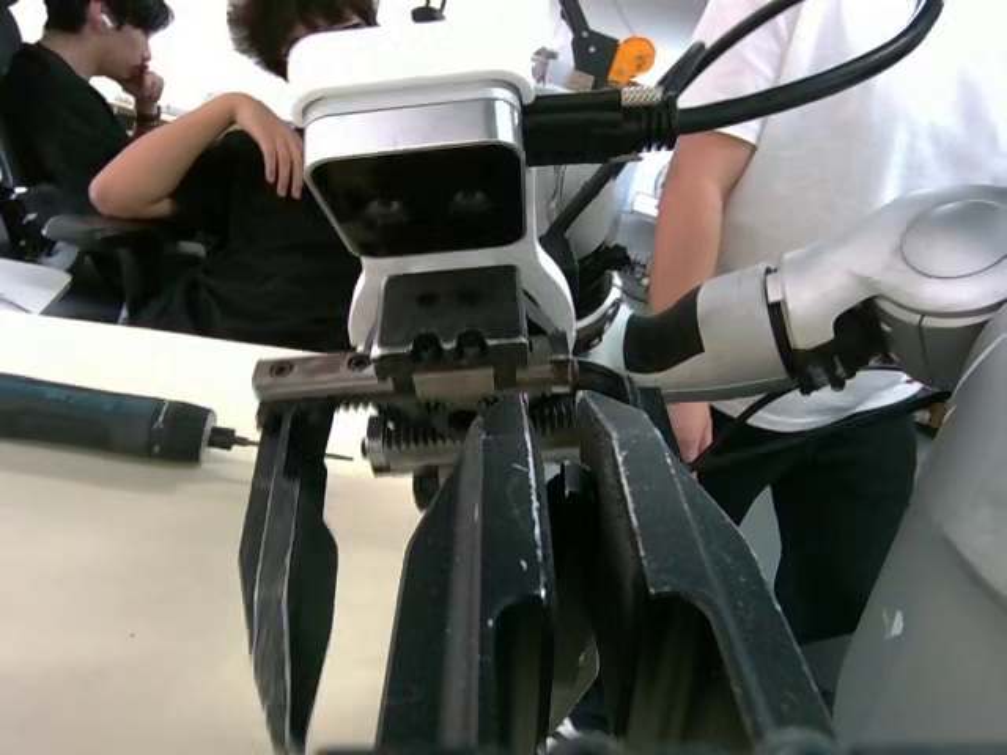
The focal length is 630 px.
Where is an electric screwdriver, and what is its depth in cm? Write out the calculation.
Pixel: (96, 420)
Edge pixels: (122, 454), (131, 394)
Size in pixels = sqrt((131 - 122)^2 + (454 - 394)^2) = 61 px
Real size: about 3.7 cm
Distance from the camera = focal length * real size / size in pixels = 630 * 3.7 / 61 = 38.2 cm
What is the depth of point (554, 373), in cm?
13.9
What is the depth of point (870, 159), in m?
0.685
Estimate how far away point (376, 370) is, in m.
0.138
